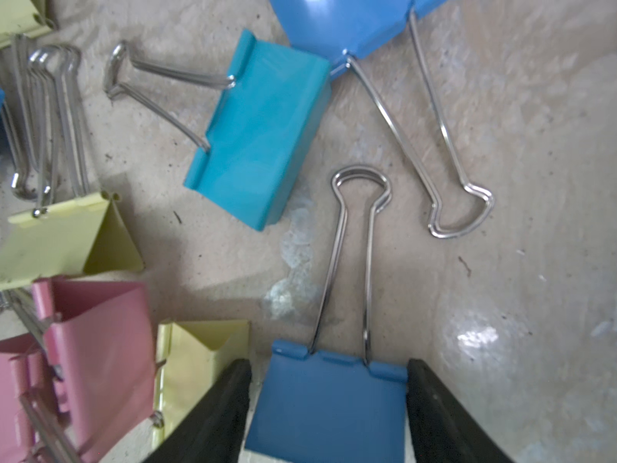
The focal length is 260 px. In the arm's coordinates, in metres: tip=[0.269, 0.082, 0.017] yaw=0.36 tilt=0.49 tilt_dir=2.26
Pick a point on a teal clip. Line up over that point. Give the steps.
Teal clip: pixel (257, 132)
Spot straight below the gripper: (329, 378)
Gap right in the image ≈ -0.021 m
Gap up in the image ≈ 0.080 m
Image right, in the arm's axes = (cos(yaw), sin(yaw)) = (cos(0.36), sin(0.36)) = (0.936, 0.352)
Image up, in the arm's axes = (-sin(yaw), cos(yaw)) = (-0.352, 0.936)
Move = gap right · image right + gap up · image up = -0.021 · (0.936, 0.352) + 0.080 · (-0.352, 0.936) = (-0.048, 0.067) m
New position = tip + move = (0.269, 0.082) + (-0.048, 0.067) = (0.221, 0.149) m
Length of the move = √((-0.048)² + 0.067²) = 0.082 m
Lined up already (within 0.02 m)? 0.082 ≥ 0.02, so no
